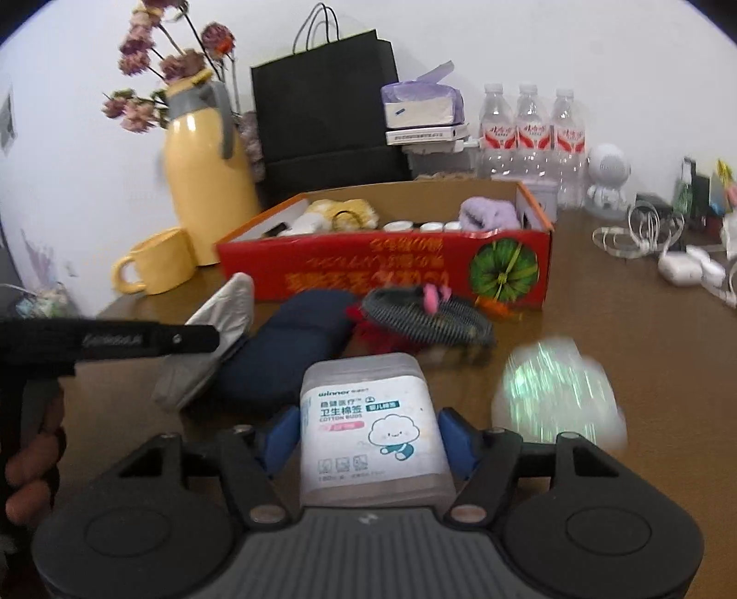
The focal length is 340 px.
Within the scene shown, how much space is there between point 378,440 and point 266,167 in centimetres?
58.7

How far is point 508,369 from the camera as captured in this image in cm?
15.1

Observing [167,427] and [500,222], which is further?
[500,222]

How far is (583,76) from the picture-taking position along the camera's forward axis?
0.383m

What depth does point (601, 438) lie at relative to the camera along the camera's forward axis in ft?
0.391

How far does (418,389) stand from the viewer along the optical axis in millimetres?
124

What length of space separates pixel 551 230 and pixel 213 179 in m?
0.446

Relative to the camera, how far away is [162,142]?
0.675 metres

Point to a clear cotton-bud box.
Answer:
[369,423]

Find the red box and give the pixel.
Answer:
(391, 272)

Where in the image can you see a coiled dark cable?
(423, 318)

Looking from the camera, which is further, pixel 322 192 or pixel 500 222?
pixel 322 192

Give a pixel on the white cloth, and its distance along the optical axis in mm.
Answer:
(226, 336), 213 mm

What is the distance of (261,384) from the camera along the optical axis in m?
0.205

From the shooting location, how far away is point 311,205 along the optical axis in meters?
0.457

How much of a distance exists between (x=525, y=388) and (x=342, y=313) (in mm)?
160

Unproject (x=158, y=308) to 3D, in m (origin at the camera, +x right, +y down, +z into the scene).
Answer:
(-0.290, -0.030, 0.400)

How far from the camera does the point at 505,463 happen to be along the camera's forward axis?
0.073 m

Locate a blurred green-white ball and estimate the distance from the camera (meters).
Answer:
(552, 396), 0.130 meters

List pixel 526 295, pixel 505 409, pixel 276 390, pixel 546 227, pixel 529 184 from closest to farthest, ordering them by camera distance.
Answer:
pixel 505 409 < pixel 276 390 < pixel 546 227 < pixel 526 295 < pixel 529 184

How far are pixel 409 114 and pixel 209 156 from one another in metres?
0.291

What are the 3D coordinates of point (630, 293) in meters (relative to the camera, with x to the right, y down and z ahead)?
(0.258, -0.037, 0.269)
